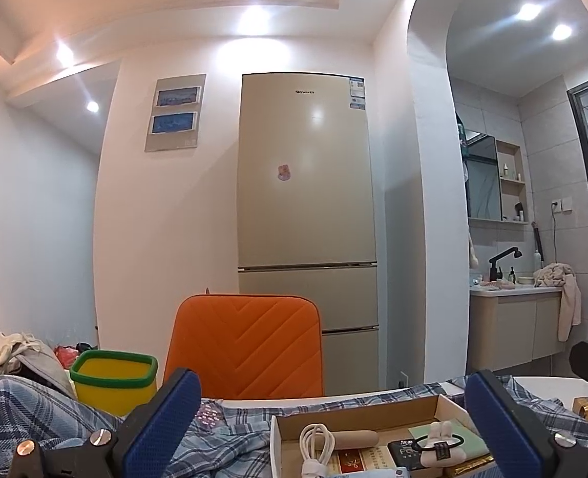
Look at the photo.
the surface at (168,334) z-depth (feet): 5.2
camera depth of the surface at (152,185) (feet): 5.4
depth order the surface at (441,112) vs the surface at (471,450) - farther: surface at (441,112)
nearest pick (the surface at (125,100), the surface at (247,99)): surface at (247,99)
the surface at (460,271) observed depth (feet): 4.2
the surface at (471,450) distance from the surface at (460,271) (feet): 3.9
